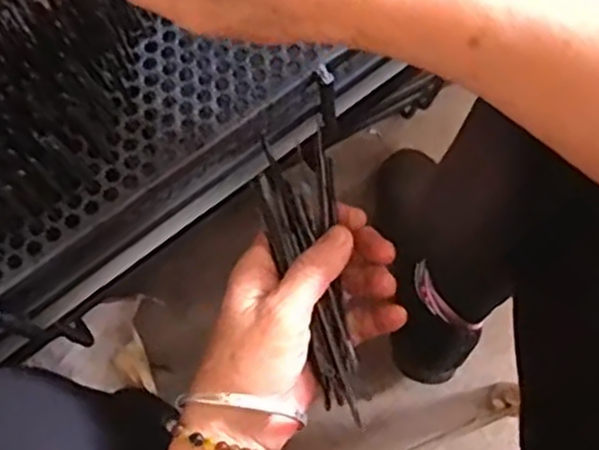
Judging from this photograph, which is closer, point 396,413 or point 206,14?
point 206,14

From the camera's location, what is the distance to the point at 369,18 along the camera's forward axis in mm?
304

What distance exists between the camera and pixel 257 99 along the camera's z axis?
0.390m

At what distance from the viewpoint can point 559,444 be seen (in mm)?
450

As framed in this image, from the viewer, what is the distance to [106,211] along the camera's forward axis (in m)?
0.372

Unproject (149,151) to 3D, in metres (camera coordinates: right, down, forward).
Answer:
(-0.080, -0.039, 0.384)

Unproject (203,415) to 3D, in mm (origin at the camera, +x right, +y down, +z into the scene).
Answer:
(-44, 87, 327)

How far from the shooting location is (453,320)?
26.86 inches

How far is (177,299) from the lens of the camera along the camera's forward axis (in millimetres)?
811

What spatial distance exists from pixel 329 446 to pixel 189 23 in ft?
1.863

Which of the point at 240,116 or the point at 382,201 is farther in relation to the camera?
the point at 382,201

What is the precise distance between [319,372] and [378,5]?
177 mm

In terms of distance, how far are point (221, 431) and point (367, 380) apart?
48.9 centimetres

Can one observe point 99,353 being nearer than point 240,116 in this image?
No

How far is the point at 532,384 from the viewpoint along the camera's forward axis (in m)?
0.463

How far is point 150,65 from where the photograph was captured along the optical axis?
1.322 ft

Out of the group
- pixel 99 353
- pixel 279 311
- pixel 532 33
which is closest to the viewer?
pixel 532 33

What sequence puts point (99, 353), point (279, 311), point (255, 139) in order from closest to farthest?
point (279, 311) < point (255, 139) < point (99, 353)

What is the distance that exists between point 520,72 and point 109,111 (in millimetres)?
212

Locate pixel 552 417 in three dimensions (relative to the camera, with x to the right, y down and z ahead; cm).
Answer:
(15.8, 12.1, 45.4)

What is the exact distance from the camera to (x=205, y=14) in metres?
0.313

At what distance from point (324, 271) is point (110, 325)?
0.487 meters

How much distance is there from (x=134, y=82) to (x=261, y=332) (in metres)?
0.162
